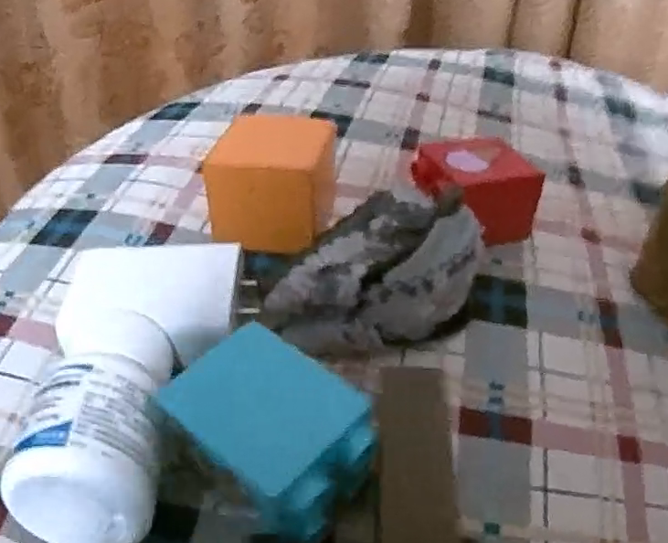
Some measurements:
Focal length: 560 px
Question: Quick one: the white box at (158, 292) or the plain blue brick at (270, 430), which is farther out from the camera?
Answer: The white box is the more distant one.

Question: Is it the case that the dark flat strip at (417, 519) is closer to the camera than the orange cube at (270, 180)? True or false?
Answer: True

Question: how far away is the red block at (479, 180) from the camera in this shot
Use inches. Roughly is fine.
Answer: It's roughly 7 inches from the lens.

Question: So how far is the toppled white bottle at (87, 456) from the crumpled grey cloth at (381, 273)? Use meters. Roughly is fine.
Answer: It comes to 0.09 meters.

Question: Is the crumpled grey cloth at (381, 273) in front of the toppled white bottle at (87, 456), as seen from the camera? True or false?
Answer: False

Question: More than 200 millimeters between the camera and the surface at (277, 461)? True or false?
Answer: False

